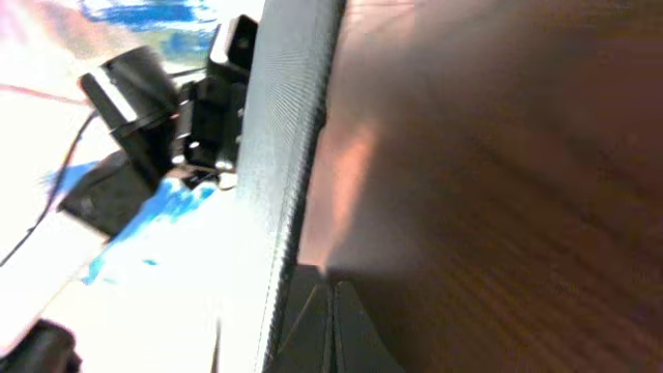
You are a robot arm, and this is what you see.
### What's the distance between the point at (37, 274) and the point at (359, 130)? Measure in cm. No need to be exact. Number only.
33

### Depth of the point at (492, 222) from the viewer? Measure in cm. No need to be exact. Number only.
13

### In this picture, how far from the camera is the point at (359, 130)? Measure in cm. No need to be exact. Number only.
27

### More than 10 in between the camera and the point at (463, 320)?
No.

